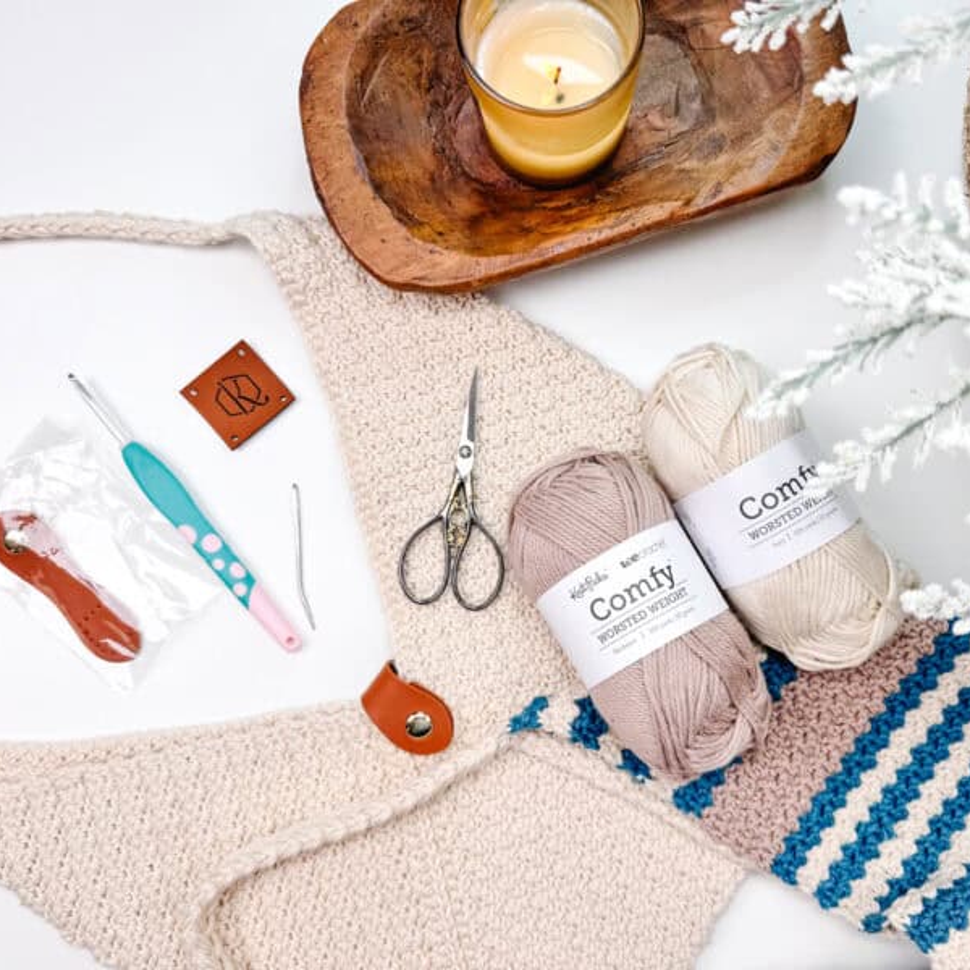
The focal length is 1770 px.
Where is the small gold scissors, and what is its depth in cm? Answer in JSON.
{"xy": [458, 522], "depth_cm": 79.2}
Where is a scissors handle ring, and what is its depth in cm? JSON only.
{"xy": [443, 571], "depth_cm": 79.1}
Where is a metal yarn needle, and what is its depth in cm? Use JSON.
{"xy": [299, 553], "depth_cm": 79.8}
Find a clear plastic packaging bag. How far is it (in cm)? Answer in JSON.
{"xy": [84, 553], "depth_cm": 80.4}
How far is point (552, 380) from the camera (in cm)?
79.8
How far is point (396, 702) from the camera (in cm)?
78.2
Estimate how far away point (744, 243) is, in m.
0.80
